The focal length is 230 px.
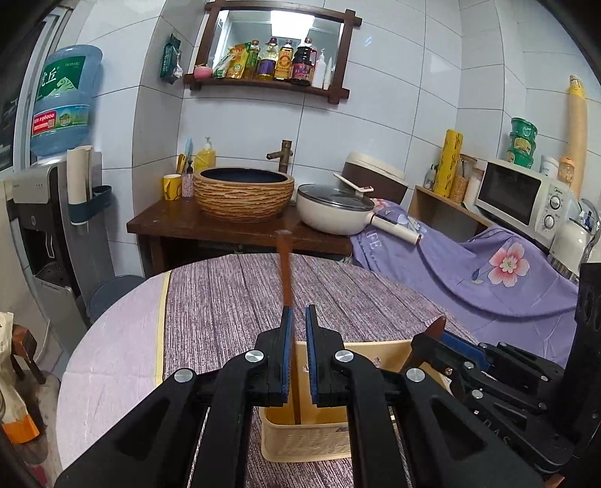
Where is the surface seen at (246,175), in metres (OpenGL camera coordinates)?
(-0.232, 0.333, -0.934)

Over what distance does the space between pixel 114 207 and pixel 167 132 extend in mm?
401

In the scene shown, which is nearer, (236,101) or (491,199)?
(491,199)

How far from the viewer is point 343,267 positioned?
0.595m

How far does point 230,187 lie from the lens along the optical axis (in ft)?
2.154

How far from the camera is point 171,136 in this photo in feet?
2.766

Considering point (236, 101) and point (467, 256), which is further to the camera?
point (236, 101)

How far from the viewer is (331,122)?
97.1cm

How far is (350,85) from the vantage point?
2.899 ft

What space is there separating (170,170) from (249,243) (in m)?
0.620

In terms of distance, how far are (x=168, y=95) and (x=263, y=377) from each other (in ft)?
3.546

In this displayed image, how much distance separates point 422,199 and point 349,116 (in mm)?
609

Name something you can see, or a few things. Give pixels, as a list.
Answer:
- chopstick (286, 270)

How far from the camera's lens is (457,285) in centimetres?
61.4

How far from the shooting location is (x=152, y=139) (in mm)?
685

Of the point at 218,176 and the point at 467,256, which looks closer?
the point at 467,256

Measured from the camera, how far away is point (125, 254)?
74.4 cm

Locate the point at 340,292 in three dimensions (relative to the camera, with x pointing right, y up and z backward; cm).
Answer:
(8.7, -8.7, -49.5)
